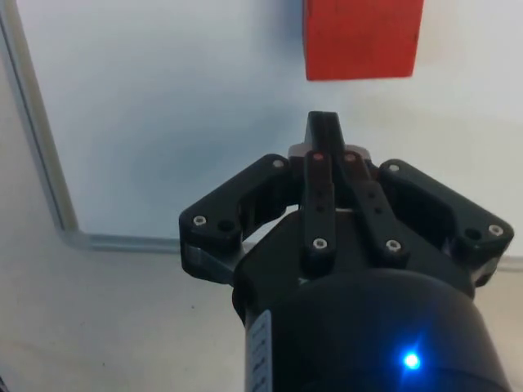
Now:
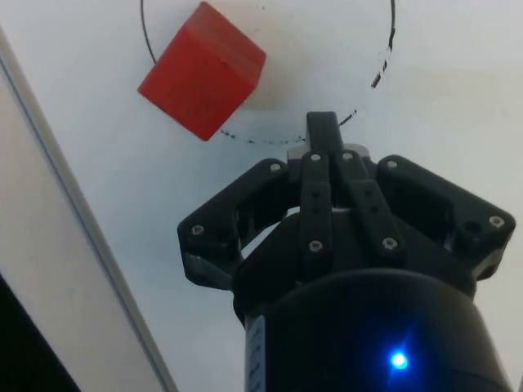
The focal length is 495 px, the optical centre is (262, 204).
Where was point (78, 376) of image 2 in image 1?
out of view
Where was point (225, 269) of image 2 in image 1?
moved
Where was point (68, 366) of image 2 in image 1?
out of view
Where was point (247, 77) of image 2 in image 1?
out of view
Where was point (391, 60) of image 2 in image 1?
out of view
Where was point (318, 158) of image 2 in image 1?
moved
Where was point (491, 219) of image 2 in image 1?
moved
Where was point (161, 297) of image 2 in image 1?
out of view
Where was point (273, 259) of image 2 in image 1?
moved
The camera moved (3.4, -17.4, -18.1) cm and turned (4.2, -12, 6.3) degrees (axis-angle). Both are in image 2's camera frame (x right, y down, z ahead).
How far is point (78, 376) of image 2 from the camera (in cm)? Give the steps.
In image 1: out of view, so can't triangulate
Depth by eye ≈ 58.2 cm
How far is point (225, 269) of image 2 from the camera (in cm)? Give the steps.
In image 1: it moved, so can't triangulate
Depth by eye ≈ 16.1 cm
